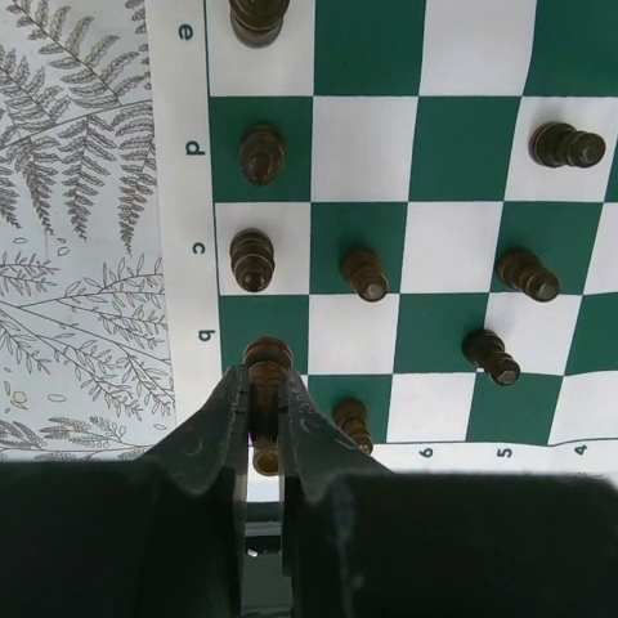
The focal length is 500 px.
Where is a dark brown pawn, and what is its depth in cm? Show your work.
Position in the image: (558, 144)
Edge pixels: (530, 143), (605, 146)
Apparent span = √((605 - 530)² + (146 - 143)²) = 75 px
Physical span ≈ 2.5 cm
Distance = focal length · physical span / apparent span = 500 · 2.5 / 75 = 16.7 cm
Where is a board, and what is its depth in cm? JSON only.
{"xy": [406, 106], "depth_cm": 17.8}
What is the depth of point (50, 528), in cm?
3.1
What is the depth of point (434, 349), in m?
0.215
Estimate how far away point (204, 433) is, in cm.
9.2
